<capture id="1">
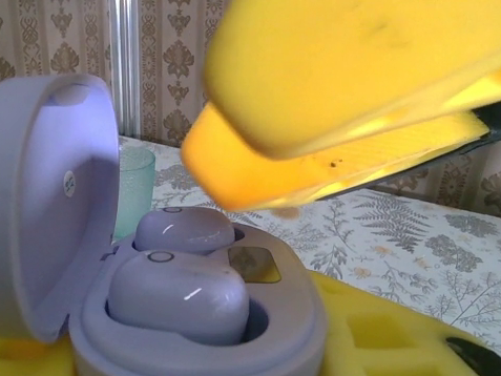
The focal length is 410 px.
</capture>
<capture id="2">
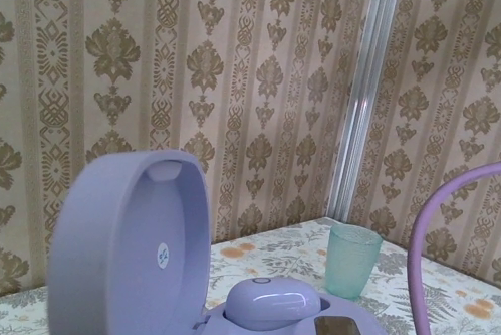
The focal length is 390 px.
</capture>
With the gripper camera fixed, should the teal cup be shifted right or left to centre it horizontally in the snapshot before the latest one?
Right.

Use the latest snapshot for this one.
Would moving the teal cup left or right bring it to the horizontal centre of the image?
Left.

